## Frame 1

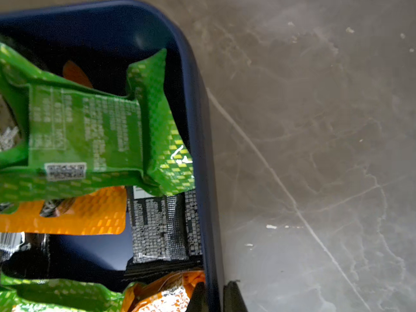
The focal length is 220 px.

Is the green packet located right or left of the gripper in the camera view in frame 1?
Left

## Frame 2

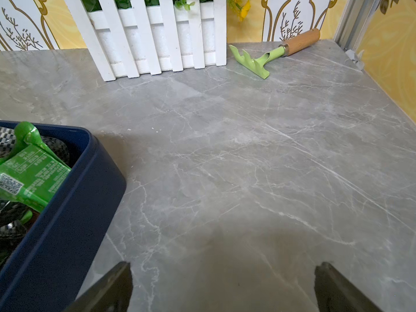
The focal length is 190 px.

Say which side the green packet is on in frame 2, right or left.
Left

